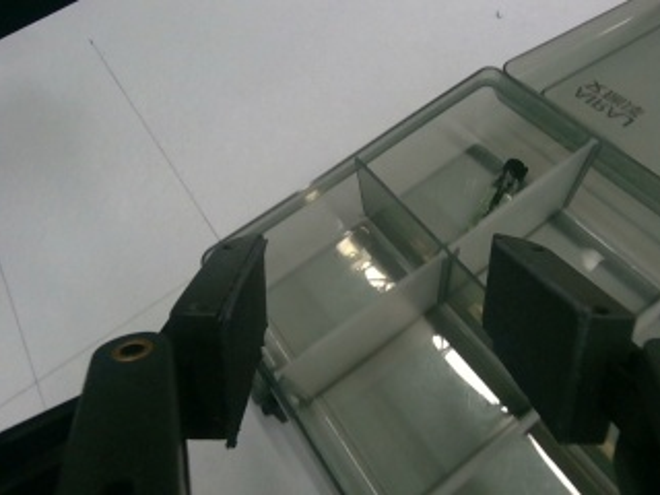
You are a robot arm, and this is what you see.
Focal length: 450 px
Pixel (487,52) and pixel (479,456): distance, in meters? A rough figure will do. 0.19 meters
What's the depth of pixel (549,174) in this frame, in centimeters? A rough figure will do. 14 centimeters
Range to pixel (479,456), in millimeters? 142 millimeters
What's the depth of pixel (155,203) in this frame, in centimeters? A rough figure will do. 22 centimeters
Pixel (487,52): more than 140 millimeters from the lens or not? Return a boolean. True
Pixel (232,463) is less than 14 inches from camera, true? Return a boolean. True
